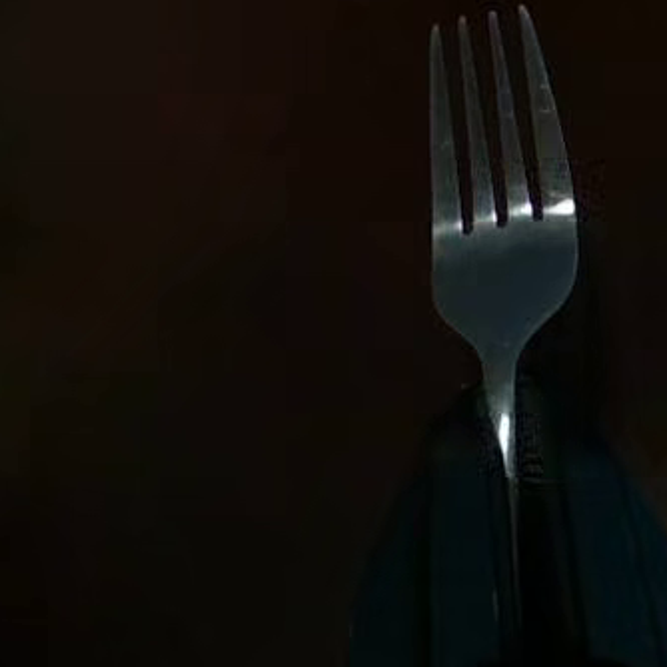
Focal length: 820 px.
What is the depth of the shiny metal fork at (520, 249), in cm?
11.5
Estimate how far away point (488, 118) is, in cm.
13.1
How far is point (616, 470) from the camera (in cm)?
8.3
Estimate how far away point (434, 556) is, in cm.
7.2
